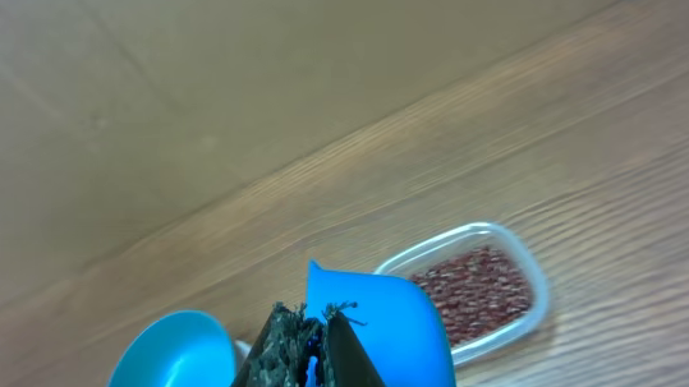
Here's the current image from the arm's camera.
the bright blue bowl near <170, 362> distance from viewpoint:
19.3 in
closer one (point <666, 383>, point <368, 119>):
point <666, 383>
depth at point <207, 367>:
19.1 in
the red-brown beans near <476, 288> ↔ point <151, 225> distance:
21.9 in
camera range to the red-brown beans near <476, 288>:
16.8 in
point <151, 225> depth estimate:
28.2 in
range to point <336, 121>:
26.0 in
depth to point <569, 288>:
17.2 in
